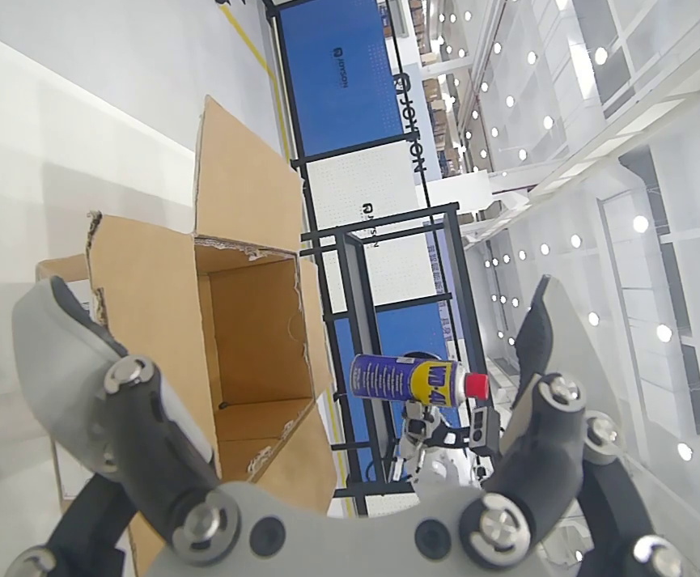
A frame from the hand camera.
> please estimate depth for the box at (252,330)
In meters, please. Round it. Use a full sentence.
Seen from the camera, the box at (252,330) lies at a depth of 0.6 m.
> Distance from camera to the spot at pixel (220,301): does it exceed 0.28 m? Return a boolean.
True
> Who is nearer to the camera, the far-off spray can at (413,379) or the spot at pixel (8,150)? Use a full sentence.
Measured from the camera, the closer of the far-off spray can at (413,379) and the spot at pixel (8,150) is the spot at pixel (8,150).
